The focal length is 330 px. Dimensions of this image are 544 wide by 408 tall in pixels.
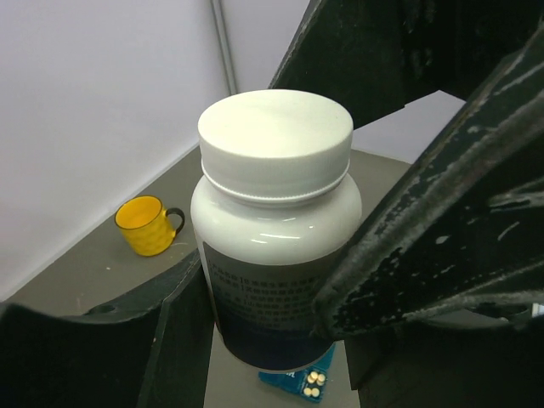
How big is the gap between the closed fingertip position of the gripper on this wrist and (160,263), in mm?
537

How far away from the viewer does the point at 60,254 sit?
0.678 meters

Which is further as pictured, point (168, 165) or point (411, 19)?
point (168, 165)

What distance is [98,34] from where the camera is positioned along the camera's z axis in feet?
2.096

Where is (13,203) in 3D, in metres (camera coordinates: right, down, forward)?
(-0.484, -0.002, 0.603)

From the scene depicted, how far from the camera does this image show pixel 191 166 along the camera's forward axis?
85.3 centimetres

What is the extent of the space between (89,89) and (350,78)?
2.282 feet

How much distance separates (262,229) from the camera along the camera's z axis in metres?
0.080

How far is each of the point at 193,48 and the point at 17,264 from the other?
626 mm

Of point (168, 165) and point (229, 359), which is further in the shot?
point (168, 165)

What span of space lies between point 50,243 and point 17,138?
223 mm

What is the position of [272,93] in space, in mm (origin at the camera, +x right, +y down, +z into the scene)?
(-1, -32, 94)

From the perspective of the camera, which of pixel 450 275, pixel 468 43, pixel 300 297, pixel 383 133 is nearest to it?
pixel 450 275

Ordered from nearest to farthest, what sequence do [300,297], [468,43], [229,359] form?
[300,297]
[468,43]
[229,359]

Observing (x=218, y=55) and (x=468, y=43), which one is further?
(x=218, y=55)

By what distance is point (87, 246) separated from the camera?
68.2cm

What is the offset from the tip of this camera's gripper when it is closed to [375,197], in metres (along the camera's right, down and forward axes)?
(0.208, -0.034, 0.551)

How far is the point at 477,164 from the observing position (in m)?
0.045

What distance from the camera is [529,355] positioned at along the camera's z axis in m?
0.040

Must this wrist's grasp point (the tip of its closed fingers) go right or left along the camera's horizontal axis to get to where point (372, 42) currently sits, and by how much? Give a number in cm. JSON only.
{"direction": "right", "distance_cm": 3.2}

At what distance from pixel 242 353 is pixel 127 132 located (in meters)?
0.758

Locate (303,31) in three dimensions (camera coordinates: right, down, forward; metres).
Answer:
(0.009, -0.056, 0.106)

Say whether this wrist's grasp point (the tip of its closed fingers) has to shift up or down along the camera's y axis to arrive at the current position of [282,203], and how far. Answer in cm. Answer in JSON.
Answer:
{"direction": "up", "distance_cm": 1.9}

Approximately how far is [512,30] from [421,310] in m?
0.089

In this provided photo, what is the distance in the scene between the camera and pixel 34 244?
65.7 centimetres

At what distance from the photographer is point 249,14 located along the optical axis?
81.2cm

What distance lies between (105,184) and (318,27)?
2.489 feet
